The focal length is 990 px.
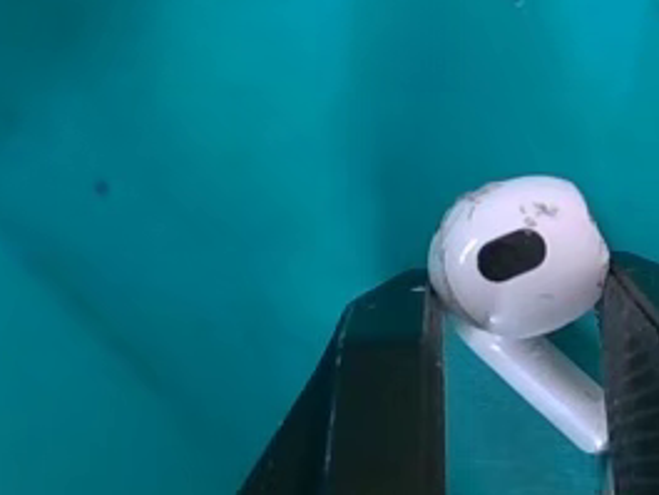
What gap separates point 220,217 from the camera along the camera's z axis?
0.109 metres

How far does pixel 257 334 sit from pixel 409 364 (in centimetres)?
3.8

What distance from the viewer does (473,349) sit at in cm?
10.6

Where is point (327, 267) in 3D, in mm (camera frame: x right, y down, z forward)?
(0, 2, 109)

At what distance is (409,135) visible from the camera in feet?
0.344

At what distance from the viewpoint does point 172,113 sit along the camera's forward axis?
0.107 meters

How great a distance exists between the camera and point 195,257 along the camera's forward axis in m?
0.110

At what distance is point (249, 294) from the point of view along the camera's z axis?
0.110 meters

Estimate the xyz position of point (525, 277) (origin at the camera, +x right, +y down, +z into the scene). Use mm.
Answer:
(19, 3, 92)

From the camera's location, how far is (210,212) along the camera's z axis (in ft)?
0.357

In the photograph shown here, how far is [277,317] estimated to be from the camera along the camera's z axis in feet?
0.362

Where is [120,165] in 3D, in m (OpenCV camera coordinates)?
(-0.022, -0.009, 0.108)

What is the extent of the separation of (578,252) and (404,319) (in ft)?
0.066

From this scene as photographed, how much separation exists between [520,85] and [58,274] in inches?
2.11

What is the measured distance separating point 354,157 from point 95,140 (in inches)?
1.08

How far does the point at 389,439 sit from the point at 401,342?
11 millimetres

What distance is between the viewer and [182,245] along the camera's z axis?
11.0 centimetres

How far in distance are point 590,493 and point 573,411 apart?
1.3 cm
